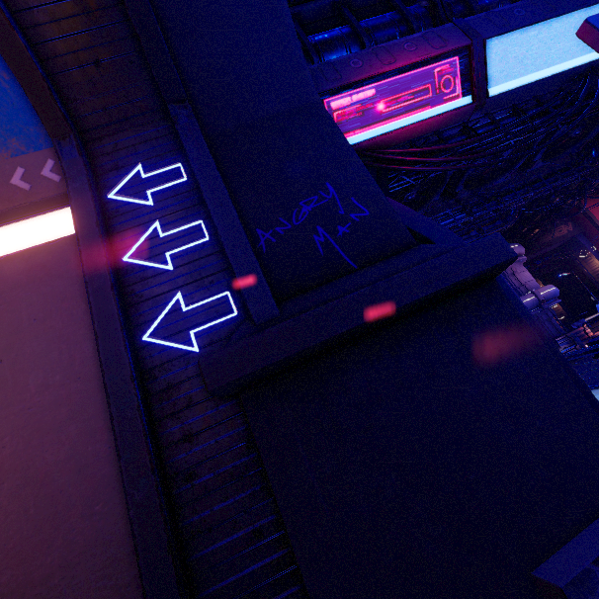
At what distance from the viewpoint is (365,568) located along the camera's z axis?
3316 millimetres

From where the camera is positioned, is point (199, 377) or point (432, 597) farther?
point (199, 377)

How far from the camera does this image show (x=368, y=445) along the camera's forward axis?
374 centimetres

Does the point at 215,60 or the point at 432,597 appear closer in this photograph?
the point at 432,597

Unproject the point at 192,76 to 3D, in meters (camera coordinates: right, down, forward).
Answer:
(-2.10, -4.37, 6.15)

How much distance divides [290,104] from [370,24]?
4.77 metres

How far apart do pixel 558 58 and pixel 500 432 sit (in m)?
11.1

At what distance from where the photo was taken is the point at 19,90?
5714 mm

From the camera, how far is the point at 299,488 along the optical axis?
3.60 m

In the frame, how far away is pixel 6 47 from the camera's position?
16.6ft

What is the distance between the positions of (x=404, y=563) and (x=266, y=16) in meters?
9.02

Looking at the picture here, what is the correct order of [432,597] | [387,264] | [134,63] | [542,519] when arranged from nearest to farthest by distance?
[432,597] < [542,519] < [387,264] < [134,63]

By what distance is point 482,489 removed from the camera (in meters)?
3.54

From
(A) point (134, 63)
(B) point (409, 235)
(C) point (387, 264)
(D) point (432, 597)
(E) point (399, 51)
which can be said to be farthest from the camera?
(E) point (399, 51)

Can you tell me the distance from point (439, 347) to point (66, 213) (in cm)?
738

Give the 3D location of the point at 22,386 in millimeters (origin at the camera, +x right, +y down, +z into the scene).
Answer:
(-4295, 1350, 4968)

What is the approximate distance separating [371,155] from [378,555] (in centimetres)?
820

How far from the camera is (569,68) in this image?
357 inches

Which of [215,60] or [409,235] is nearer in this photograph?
[409,235]

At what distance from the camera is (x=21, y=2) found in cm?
503

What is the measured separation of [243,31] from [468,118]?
6.61 m

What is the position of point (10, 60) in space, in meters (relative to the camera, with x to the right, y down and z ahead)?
(-4.72, -3.91, 5.15)

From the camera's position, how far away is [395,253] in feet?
17.0
